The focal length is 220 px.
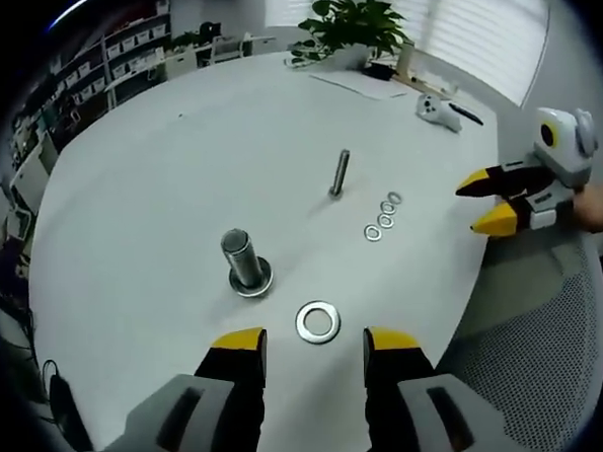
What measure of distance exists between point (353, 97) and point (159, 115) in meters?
0.49

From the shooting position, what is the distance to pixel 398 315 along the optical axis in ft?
0.54

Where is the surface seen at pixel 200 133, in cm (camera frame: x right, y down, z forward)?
(-18.1, -16.5, 32.6)

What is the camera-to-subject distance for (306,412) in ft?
0.38

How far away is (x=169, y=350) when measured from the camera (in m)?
0.14

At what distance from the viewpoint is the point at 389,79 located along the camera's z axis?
634 millimetres

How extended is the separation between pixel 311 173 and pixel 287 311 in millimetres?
169

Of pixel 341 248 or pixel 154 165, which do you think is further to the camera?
pixel 154 165

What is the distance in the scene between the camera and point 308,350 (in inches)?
5.79

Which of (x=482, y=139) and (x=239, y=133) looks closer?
(x=239, y=133)

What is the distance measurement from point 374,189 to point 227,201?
176 mm

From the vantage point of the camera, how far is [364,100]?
1.461ft

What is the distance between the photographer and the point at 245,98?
420 mm

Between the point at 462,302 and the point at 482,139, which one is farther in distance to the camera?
the point at 482,139

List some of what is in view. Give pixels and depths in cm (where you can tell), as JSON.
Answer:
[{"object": "round white table", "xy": [177, 192], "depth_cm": 24.0}, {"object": "white game controller", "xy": [438, 113], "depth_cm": 39.2}, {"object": "thin silver bolt", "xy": [337, 174], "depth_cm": 21.3}, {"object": "fat silver threaded stud", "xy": [245, 257], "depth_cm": 13.0}, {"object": "green leafy plant", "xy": [350, 28]}, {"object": "big flat silver metal washer", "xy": [318, 321], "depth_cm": 16.1}]

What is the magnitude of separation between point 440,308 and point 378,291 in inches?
2.75

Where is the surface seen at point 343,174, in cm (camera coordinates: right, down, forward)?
(4.2, -5.2, 21.2)

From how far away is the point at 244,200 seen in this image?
0.23 meters
